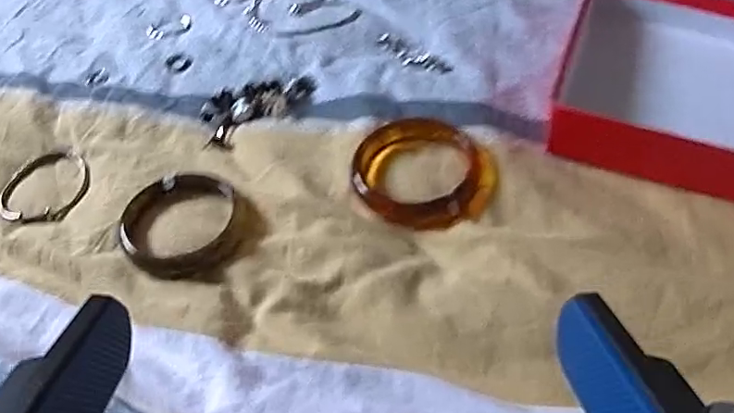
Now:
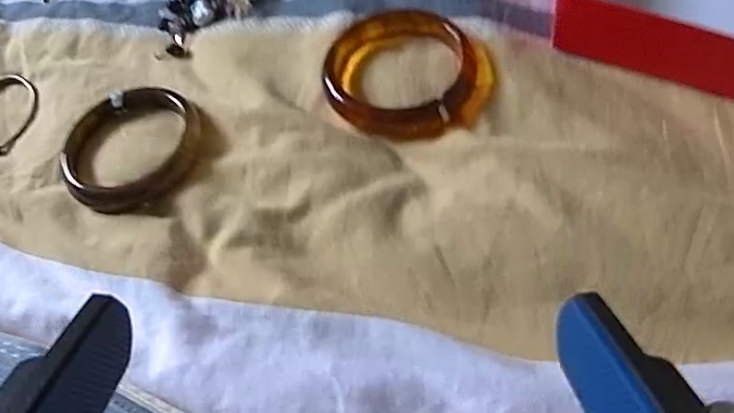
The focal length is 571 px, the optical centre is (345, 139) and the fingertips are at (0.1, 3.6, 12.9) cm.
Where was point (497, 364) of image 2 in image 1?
[496, 406]
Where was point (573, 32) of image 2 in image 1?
[563, 140]
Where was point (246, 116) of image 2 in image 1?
[285, 203]
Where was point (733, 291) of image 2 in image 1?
[692, 349]
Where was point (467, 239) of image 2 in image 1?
[473, 308]
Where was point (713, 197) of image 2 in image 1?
[676, 274]
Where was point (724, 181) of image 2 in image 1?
[687, 261]
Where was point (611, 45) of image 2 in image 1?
[596, 151]
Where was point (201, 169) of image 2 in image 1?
[247, 246]
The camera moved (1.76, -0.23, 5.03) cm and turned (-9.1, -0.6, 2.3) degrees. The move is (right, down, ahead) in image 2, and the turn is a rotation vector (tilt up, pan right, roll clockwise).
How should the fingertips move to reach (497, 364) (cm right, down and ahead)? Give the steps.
Match in image 1: (496, 406)
Lens distortion: too large to triangulate
Depth by eye ≈ 17.6 cm
Right of the camera ≈ 5.1 cm
Down from the camera ≈ 7.5 cm
From the fingertips = (right, down, depth) − fingertips = (5.1, 7.5, 17.6) − (0.1, 3.6, 12.9) = (5.0, 3.9, 4.7) cm
Between the fingers? no
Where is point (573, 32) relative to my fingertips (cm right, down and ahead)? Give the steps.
Match in image 1: (563, 140)
Lens distortion: too large to triangulate
Depth by eye ≈ 26.1 cm
Right of the camera ≈ 11.2 cm
Down from the camera ≈ -5.2 cm
From the fingertips = (right, down, depth) − fingertips = (11.2, -5.2, 26.1) − (0.1, 3.6, 12.9) = (11.1, -8.8, 13.2) cm
Between the fingers? no
